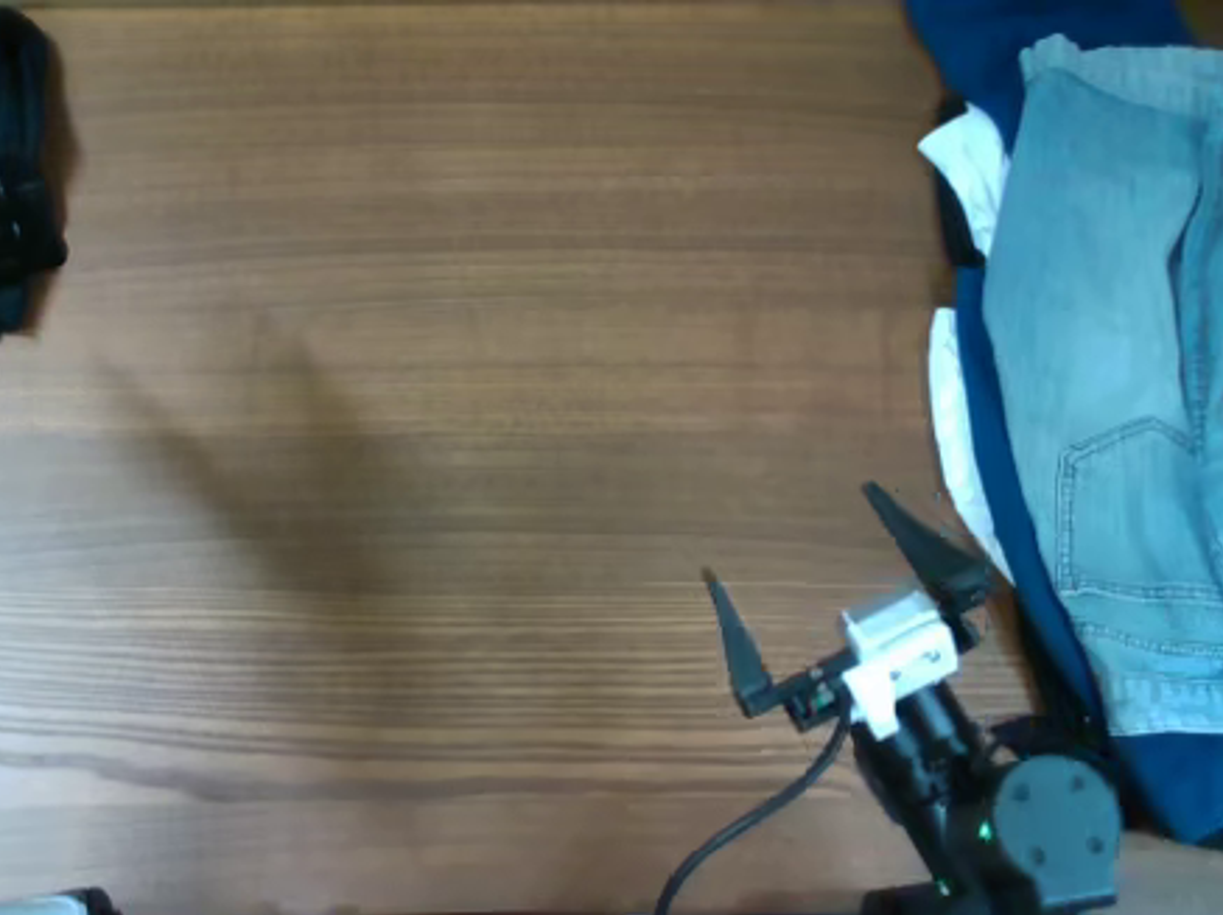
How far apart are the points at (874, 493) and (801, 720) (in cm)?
12.9
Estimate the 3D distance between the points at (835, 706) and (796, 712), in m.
0.019
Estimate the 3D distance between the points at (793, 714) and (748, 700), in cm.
2.3
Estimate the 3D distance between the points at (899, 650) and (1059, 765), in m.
0.129
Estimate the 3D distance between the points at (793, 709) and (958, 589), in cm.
10.4
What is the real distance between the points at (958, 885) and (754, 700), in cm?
13.0
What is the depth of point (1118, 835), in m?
0.551
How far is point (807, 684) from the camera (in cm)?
64.8
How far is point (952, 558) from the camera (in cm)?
64.5
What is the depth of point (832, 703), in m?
0.646
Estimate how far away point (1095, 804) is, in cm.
55.5
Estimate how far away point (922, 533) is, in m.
0.658
